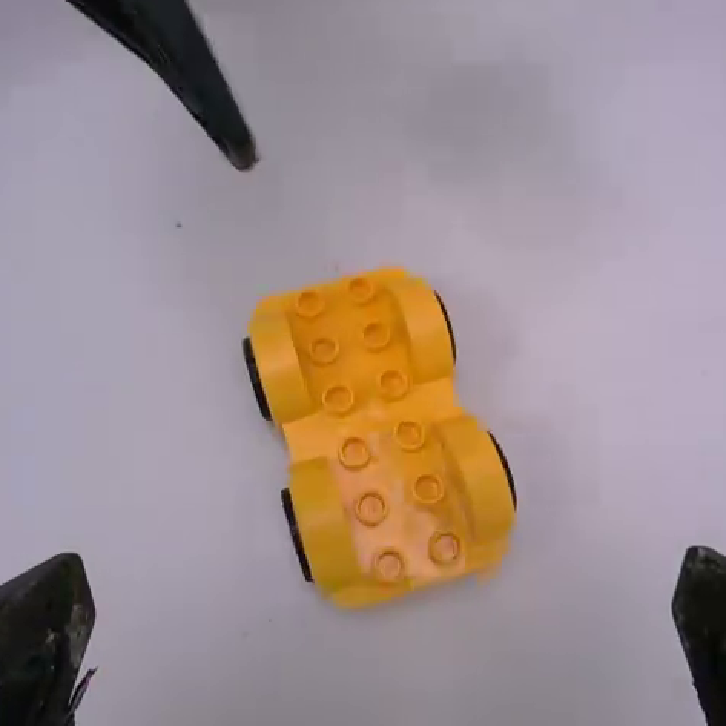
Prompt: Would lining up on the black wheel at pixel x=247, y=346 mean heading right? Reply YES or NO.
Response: NO

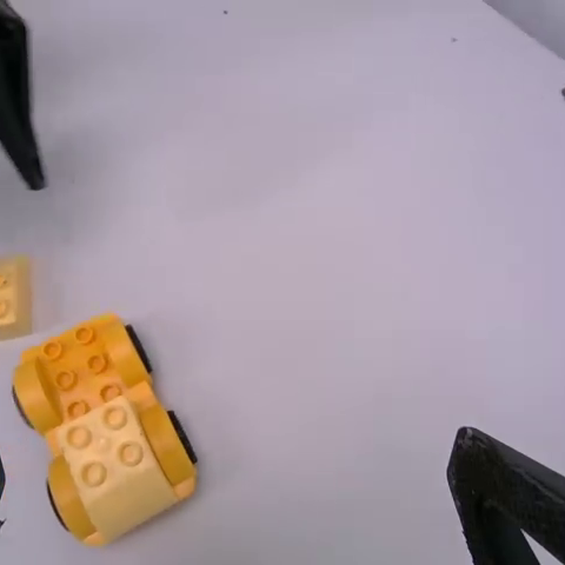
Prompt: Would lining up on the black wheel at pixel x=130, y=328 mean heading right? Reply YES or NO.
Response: NO

